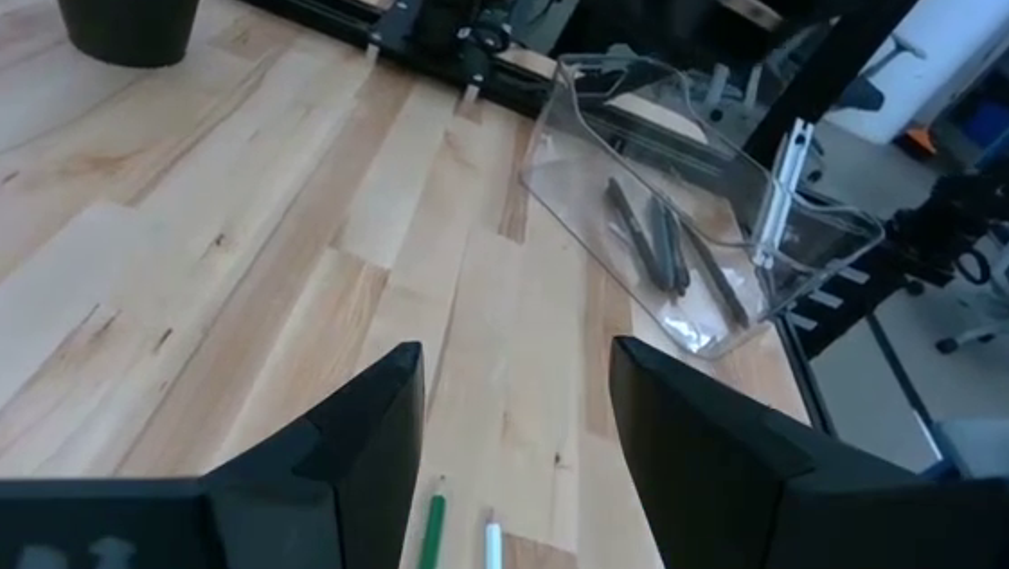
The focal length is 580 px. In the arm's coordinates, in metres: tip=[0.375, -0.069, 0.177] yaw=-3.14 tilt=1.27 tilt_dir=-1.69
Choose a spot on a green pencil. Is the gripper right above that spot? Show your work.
Green pencil: pixel (432, 537)
Going straight down, the gripper lands: below the picture
Error right in the picture ≈ 0.041 m
Error up in the picture ≈ 0.053 m
Picture right, in the arm's axes = (cos(yaw), sin(yaw)) = (cos(-3.14), sin(-3.14)) = (-1.000, -0.002)
Picture up, in the arm's axes = (-sin(yaw), cos(yaw)) = (0.002, -1.000)
Move = error right × picture right + error up × picture up = 0.041 × (-1.000, -0.002) + 0.053 × (0.002, -1.000) = (-0.041, -0.053) m
Goal = tip + move = (0.375, -0.069) + (-0.041, -0.053) = (0.334, -0.122) m
Distance to move = √((-0.041)² + (-0.053)²) = 0.067 m
Lined up (within 0.02 m)? 0.067 ≥ 0.02, so no
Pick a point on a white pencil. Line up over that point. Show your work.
White pencil: pixel (497, 546)
Going straight down, the gripper lands: below the picture
Error right in the picture ≈ 0.072 m
Error up in the picture ≈ 0.053 m
Picture right, in the arm's axes = (cos(yaw), sin(yaw)) = (cos(-3.14), sin(-3.14)) = (-1.000, -0.002)
Picture up, in the arm's axes = (-sin(yaw), cos(yaw)) = (0.002, -1.000)
Move = error right × picture right + error up × picture up = 0.072 × (-1.000, -0.002) + 0.053 × (0.002, -1.000) = (-0.072, -0.053) m
Goal = tip + move = (0.375, -0.069) + (-0.072, -0.053) = (0.303, -0.122) m
Distance to move = √((-0.072)² + (-0.053)²) = 0.089 m
Lined up to begin with (within 0.02 m)? 0.089 ≥ 0.02, so no
